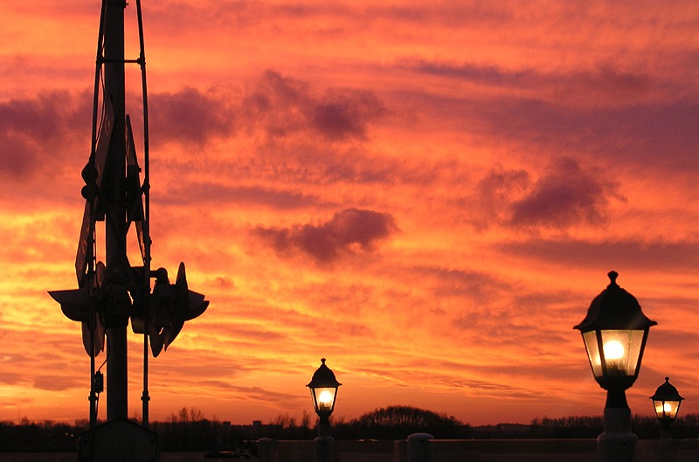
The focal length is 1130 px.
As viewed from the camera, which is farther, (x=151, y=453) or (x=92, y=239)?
(x=92, y=239)

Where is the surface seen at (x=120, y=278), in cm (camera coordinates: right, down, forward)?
(-393, 81, 1944)

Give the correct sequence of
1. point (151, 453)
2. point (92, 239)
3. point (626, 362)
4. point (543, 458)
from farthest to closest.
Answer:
point (543, 458) > point (92, 239) > point (151, 453) > point (626, 362)

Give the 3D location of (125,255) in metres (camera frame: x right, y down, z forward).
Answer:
(-3.96, 0.43, 20.03)

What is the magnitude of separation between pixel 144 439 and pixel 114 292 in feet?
12.6

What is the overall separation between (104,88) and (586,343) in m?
11.7

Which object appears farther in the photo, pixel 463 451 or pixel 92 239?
pixel 463 451

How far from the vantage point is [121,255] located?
20.0 metres

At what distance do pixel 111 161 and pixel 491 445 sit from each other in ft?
40.7

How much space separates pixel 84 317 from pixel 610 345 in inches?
418

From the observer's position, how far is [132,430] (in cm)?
1627

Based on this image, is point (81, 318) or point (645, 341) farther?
point (81, 318)

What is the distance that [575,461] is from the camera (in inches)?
1036

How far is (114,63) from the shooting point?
2075 cm

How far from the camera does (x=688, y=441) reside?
28.8 meters

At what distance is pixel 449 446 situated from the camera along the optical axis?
87.4 ft

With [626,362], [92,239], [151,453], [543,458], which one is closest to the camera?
[626,362]

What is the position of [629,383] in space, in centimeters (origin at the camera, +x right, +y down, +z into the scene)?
(290, 158, 1173)

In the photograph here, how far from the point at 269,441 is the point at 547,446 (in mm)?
12887

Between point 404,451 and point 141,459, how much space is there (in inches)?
501

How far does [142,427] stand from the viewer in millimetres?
16219

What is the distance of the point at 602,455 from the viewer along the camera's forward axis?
38.7 ft

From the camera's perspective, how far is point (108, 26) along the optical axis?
2102 cm
